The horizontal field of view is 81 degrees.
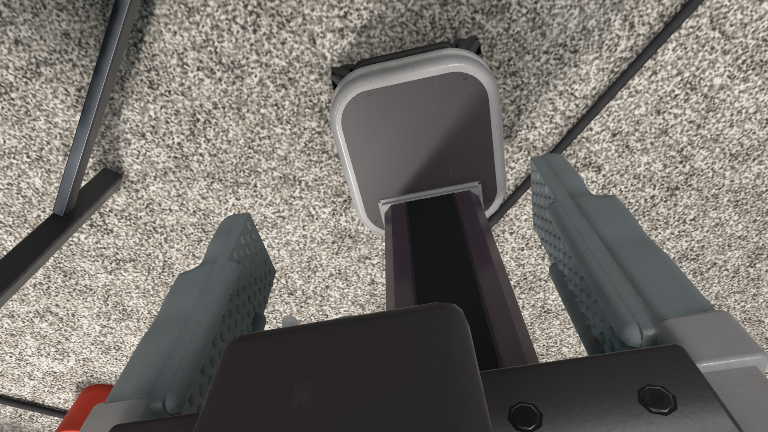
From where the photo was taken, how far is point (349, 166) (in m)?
1.121

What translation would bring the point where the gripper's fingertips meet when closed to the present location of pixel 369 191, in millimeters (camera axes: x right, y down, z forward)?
(-40, -64, 1001)

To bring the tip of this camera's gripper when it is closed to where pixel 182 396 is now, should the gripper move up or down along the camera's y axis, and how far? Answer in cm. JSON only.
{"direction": "down", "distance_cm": 3.7}

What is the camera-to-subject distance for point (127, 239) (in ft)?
5.034

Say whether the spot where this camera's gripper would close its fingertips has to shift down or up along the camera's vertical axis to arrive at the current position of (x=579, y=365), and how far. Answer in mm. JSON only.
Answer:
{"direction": "down", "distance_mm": 22}

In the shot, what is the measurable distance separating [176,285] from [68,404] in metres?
2.467

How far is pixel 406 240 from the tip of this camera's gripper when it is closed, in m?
0.860

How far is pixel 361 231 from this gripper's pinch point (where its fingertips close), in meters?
1.371

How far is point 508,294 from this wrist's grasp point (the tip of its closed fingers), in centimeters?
71.8

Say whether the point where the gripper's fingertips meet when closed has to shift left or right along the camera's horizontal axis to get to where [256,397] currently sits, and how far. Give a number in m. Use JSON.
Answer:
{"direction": "left", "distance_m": 0.017}

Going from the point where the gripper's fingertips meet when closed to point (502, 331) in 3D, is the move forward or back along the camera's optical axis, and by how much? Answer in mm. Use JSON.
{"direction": "forward", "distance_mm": 589}

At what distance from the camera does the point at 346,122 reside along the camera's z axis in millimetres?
1058

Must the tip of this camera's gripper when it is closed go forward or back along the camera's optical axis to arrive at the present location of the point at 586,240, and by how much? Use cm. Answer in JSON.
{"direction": "back", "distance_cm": 5.2}

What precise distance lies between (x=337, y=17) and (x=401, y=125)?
35.2 cm

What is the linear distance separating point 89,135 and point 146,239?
57.0 centimetres

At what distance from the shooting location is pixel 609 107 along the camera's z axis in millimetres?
1299

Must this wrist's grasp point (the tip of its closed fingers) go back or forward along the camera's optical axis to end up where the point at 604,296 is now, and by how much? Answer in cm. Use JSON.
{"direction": "back", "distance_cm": 6.5}

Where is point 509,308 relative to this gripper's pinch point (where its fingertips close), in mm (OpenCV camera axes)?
(215, 160, 628)

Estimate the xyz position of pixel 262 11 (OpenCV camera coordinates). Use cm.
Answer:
(-31.0, -52.2, 115.3)

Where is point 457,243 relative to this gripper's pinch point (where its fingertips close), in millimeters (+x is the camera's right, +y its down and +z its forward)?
(154, 58, 808)
